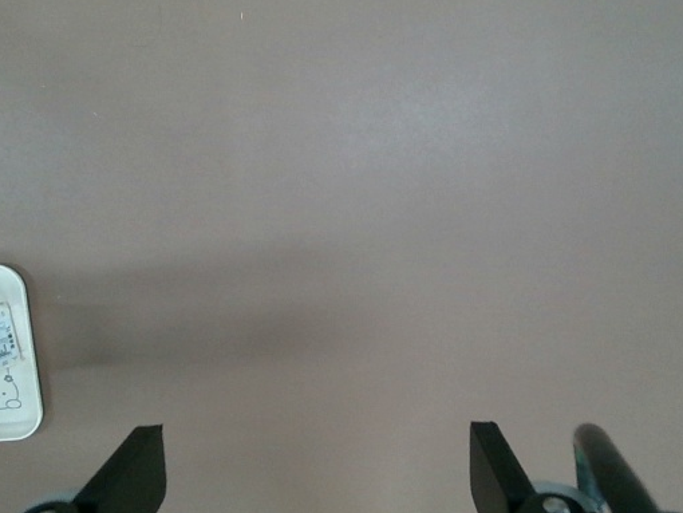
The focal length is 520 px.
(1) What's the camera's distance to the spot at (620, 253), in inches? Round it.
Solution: 24 in
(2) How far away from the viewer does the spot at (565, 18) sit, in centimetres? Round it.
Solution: 58 cm
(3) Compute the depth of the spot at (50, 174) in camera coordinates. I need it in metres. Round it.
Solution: 0.61 m
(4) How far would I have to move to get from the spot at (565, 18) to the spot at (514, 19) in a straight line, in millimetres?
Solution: 59 mm
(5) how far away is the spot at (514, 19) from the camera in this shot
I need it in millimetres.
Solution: 578 mm
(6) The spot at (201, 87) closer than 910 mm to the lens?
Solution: yes
